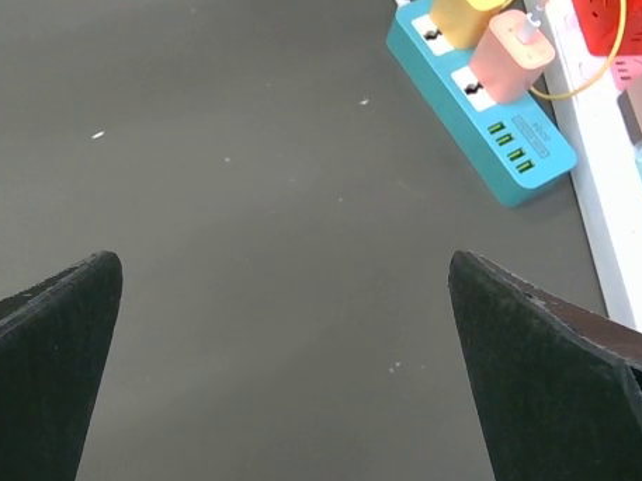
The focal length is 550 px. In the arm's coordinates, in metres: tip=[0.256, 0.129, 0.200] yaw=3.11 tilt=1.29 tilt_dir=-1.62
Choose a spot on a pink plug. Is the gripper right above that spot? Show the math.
Pink plug: pixel (514, 51)
Going straight down, the gripper lands at: (261, 361)
Error right in the image ~ 0.145 m
Error up in the image ~ 0.175 m
Image right, in the arm's axes = (cos(yaw), sin(yaw)) = (cos(3.11), sin(3.11)) = (-1.000, 0.032)
Image up, in the arm's axes = (-sin(yaw), cos(yaw)) = (-0.032, -1.000)
Move = error right * image right + error up * image up = 0.145 * (-1.000, 0.032) + 0.175 * (-0.032, -1.000) = (-0.151, -0.170) m
Target = tip + move = (0.256, 0.129) + (-0.151, -0.170) = (0.105, -0.041) m
Distance to move = sqrt((-0.151)**2 + (-0.170)**2) = 0.227 m
Lined up (within 0.02 m)? 0.227 >= 0.02, so no
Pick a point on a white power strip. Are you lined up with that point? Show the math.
White power strip: pixel (639, 285)
Going straight down, the gripper lands at: (261, 361)
Error right in the image ~ 0.222 m
Error up in the image ~ 0.043 m
Image right, in the arm's axes = (cos(yaw), sin(yaw)) = (cos(3.11), sin(3.11)) = (-1.000, 0.032)
Image up, in the arm's axes = (-sin(yaw), cos(yaw)) = (-0.032, -1.000)
Move = error right * image right + error up * image up = 0.222 * (-1.000, 0.032) + 0.043 * (-0.032, -1.000) = (-0.223, -0.036) m
Target = tip + move = (0.256, 0.129) + (-0.223, -0.036) = (0.033, 0.093) m
Distance to move = sqrt((-0.223)**2 + (-0.036)**2) = 0.226 m
Lined up (within 0.02 m)? 0.226 >= 0.02, so no
